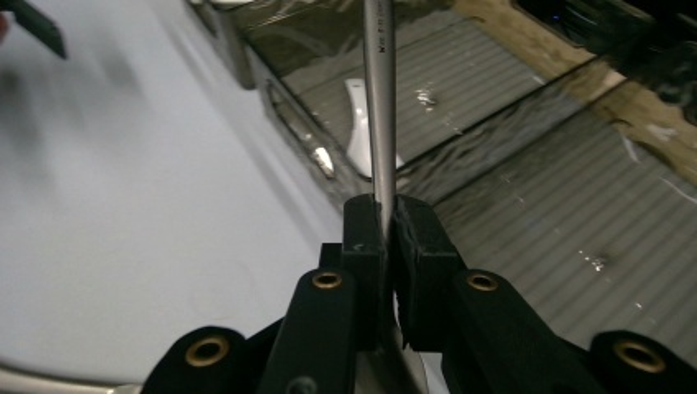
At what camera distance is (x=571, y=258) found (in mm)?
240

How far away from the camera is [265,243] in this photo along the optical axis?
243 millimetres

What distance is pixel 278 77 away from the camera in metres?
0.22

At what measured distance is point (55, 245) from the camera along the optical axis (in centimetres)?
24.1

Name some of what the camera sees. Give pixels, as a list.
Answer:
- slim metal utensil (378, 99)

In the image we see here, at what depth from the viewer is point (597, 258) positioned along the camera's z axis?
240 millimetres

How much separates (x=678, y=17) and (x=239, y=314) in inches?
14.13

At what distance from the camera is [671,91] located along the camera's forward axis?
268mm

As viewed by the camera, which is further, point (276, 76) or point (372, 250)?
point (276, 76)

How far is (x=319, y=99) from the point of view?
0.31m

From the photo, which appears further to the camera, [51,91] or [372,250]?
[51,91]

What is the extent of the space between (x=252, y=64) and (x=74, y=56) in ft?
0.71

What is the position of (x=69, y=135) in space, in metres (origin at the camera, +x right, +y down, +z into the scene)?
(-0.227, -0.052, 0.289)

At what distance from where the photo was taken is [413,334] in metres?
0.08

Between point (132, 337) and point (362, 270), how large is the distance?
0.20m

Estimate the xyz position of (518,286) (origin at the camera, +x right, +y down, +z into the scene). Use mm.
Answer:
(111, 57, 230)

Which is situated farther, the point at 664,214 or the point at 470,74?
the point at 470,74

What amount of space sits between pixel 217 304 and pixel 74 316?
8.8 centimetres
